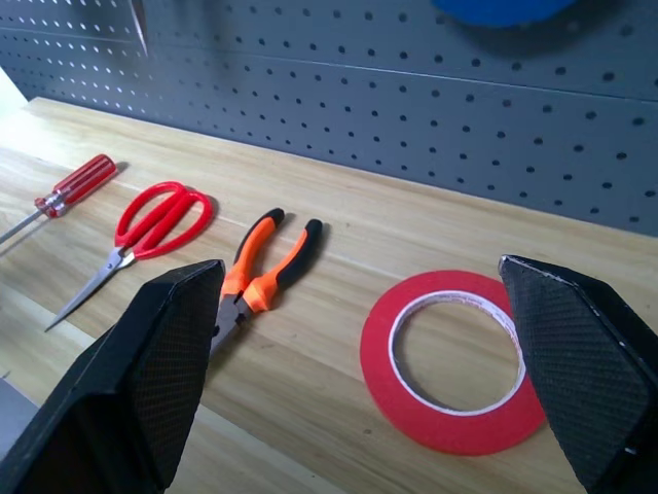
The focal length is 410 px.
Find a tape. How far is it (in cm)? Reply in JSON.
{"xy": [474, 432], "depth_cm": 21.8}
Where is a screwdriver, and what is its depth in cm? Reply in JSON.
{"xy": [99, 169], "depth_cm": 42.9}
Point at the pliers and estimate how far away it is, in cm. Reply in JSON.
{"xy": [245, 295], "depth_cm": 29.0}
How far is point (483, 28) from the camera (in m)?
0.24
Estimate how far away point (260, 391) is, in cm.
26.3
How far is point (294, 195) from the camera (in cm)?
37.3
